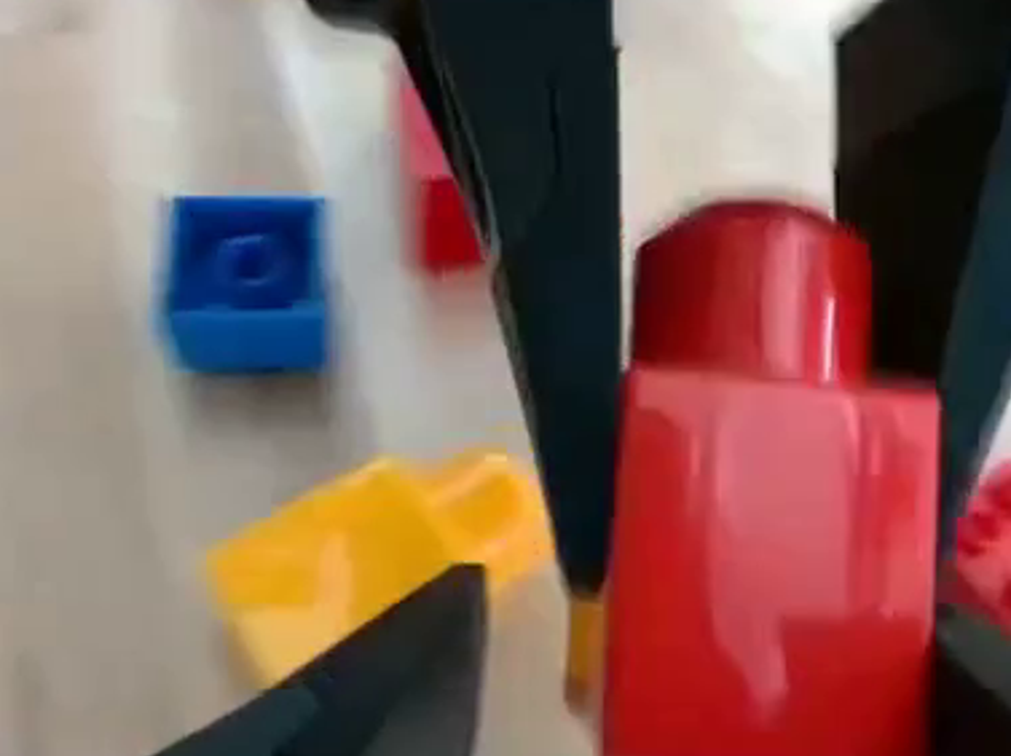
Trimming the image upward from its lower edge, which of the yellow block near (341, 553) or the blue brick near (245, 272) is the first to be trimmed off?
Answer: the yellow block
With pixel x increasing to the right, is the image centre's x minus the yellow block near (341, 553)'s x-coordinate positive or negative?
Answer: positive
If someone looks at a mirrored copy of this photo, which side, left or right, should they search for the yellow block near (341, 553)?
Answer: right
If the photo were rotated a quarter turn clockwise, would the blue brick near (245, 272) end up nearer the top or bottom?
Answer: top
